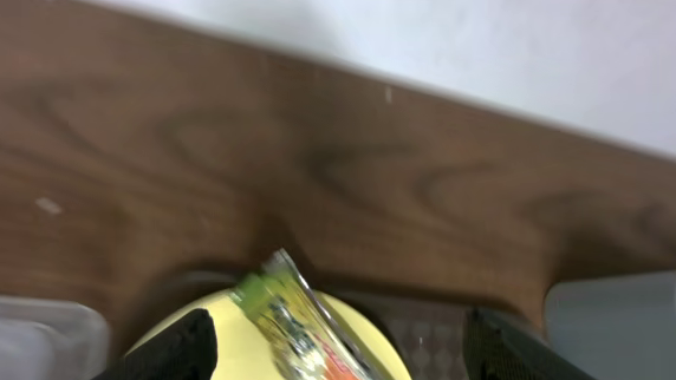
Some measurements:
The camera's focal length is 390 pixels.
> Point (363, 275) to the plate near (233, 333), how far? Answer in a sentence.
The plate near (233, 333) lies at a distance from point (363, 275) of about 94 millimetres.
> Estimate the camera's range to the wrapper near (309, 346). Answer in a sentence.
From the lens, the wrapper near (309, 346) is about 219 millimetres away.
> How much distance separates the camera from the plate near (233, 333)? Answer in a sentence.
Measured from the camera, the plate near (233, 333) is 216 millimetres away.
> What is the depth value of point (667, 286)? Answer in a sentence.
From the lens, point (667, 286) is about 226 millimetres away.
> Depth to point (573, 20), please. Answer in a sentence.
The distance between the lens and point (573, 20) is 272 millimetres.
> What's the depth to point (38, 331)? Answer in a sentence.
Looking through the camera, point (38, 331) is about 201 millimetres away.
> Kindly provide the distance between point (38, 331) and the wrapper near (309, 346). Answer in a sentence.
A string stretched from point (38, 331) to the wrapper near (309, 346) would measure 145 millimetres.
